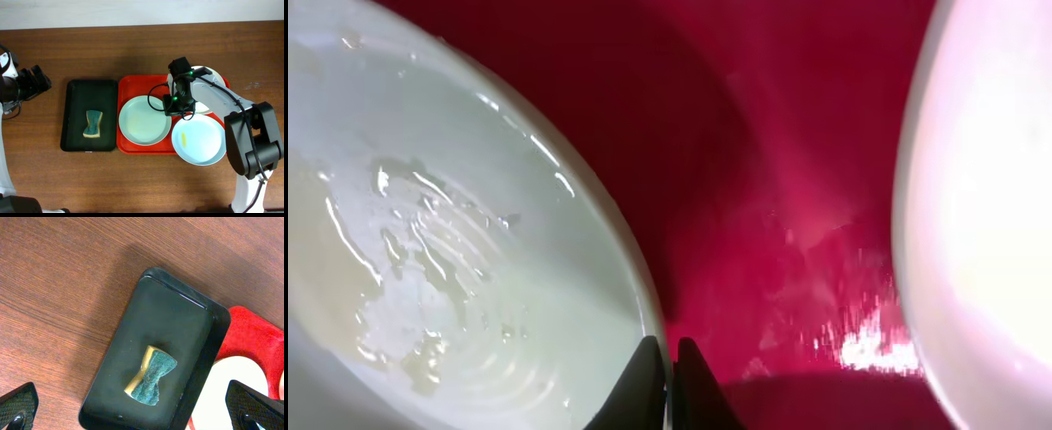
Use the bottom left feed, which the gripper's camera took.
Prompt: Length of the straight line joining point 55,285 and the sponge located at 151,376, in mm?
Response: 212

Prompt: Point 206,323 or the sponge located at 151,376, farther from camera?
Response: point 206,323

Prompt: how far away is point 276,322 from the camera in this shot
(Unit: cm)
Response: 45.0

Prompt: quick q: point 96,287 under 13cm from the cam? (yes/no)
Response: No

